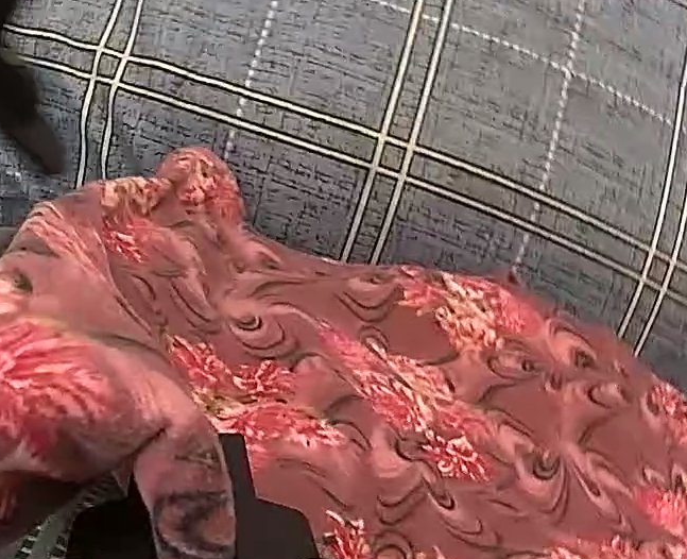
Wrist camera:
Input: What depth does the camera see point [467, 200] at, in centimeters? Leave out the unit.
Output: 30.4
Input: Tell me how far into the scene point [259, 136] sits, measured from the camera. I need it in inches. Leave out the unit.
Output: 11.8
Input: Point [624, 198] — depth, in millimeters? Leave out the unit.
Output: 295
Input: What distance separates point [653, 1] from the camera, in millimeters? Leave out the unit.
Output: 267
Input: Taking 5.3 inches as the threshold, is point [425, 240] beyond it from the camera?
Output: Yes.
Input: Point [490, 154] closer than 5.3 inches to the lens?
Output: No.
